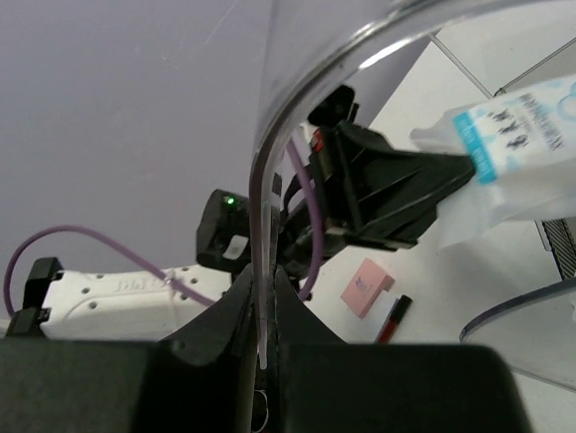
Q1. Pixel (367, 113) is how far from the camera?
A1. 765mm

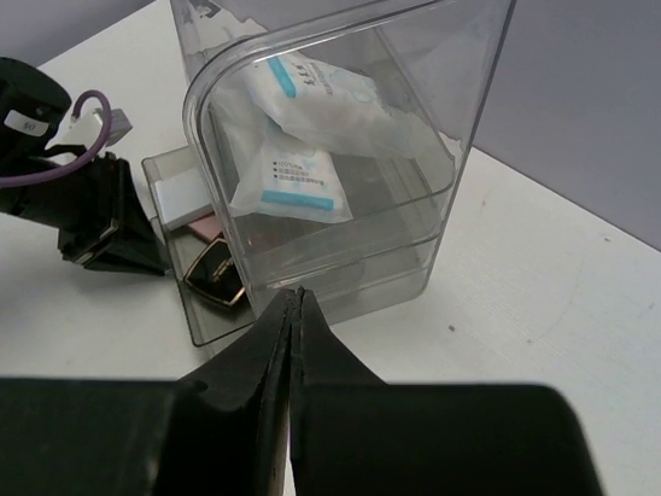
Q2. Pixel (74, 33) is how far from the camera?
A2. 755mm

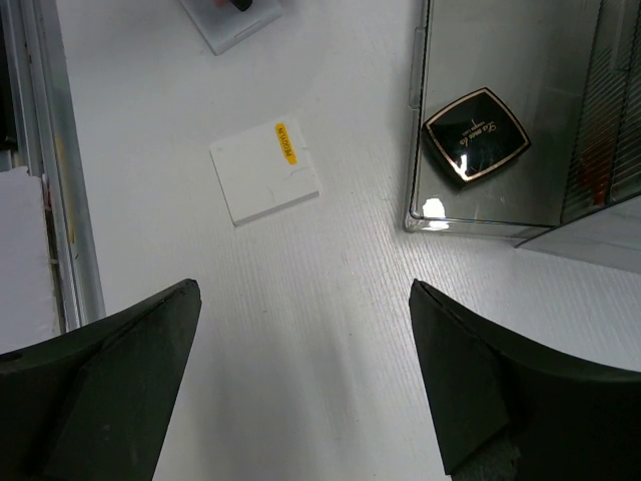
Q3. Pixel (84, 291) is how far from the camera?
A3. 347mm

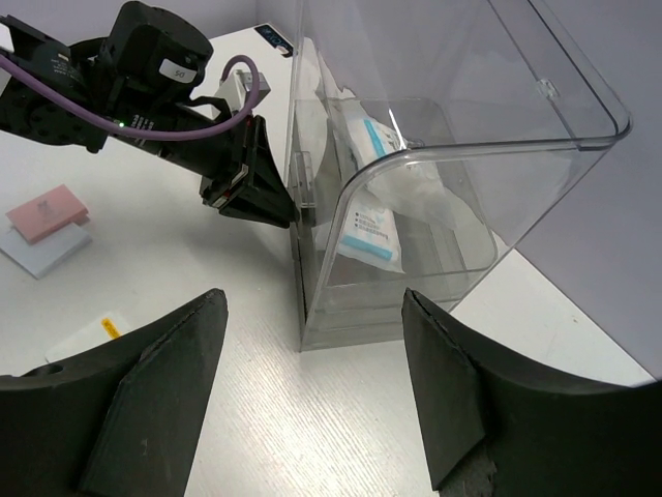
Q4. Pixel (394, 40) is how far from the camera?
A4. 433mm

